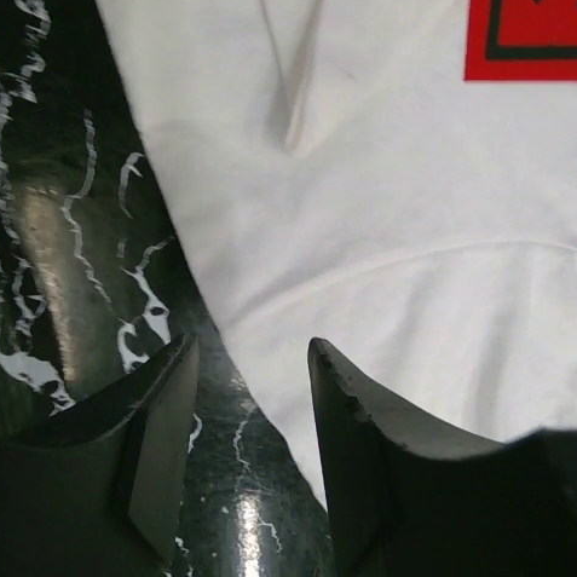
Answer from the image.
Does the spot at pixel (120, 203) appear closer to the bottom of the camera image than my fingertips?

No.

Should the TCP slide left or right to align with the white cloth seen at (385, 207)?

Right.

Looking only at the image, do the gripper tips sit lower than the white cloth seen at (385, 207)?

Yes.

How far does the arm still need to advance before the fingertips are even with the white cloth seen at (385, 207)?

3.8 in.

